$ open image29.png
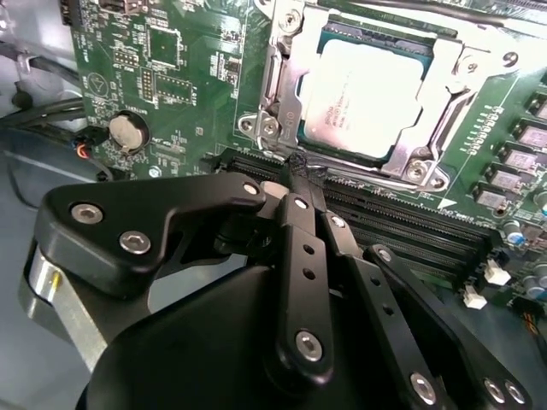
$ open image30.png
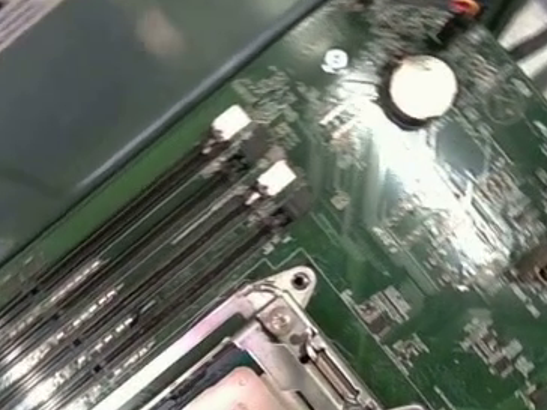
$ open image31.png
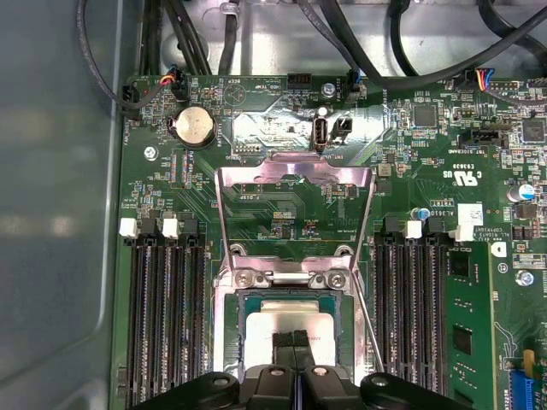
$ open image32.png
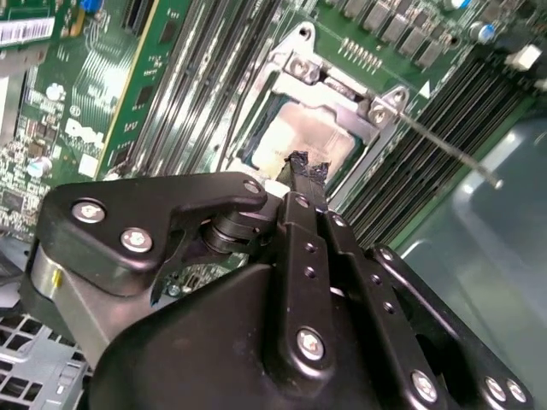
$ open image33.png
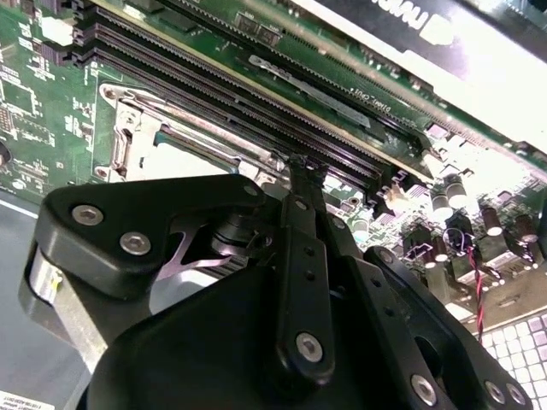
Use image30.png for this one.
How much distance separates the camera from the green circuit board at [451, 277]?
About 0.192 meters
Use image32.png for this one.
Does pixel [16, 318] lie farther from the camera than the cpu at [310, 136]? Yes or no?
Yes
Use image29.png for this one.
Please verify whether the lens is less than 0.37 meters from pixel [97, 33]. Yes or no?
Yes
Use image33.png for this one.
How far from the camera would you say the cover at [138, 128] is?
About 0.156 meters
